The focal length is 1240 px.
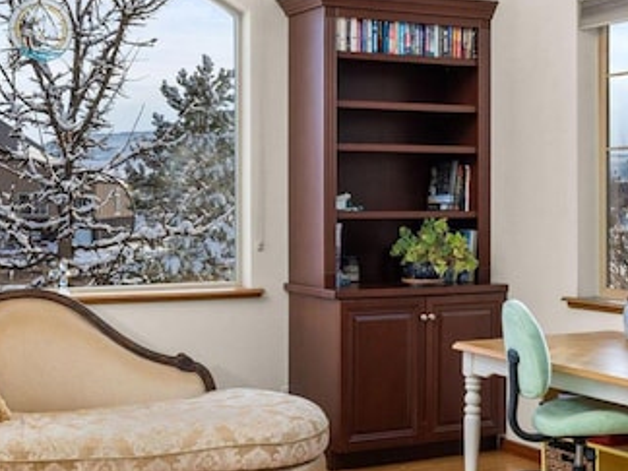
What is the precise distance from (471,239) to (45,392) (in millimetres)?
2244

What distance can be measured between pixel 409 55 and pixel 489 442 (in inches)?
78.1

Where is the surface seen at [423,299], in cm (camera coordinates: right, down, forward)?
(53, 31, 594)

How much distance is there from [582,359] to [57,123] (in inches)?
108

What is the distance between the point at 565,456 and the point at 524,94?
77.1 inches

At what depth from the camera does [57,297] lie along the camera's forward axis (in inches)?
217

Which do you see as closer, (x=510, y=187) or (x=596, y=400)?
(x=596, y=400)

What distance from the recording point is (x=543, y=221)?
5885 millimetres

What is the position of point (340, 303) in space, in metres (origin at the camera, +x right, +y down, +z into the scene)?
(0.12, 0.32, 5.74)

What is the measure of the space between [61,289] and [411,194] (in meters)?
1.86

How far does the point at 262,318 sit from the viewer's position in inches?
241

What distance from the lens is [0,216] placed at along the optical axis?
5711 millimetres

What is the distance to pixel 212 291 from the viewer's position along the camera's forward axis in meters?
6.02

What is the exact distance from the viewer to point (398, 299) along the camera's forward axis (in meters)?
5.88

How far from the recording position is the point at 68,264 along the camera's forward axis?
5851 millimetres

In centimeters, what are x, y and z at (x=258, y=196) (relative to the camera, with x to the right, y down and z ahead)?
(-27, -19, 612)

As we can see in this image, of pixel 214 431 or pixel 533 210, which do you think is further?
pixel 533 210

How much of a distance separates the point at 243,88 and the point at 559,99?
1.55 m

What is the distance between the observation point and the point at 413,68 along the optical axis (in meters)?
6.43

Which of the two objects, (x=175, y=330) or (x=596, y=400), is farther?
(x=175, y=330)

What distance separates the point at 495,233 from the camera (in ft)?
20.5
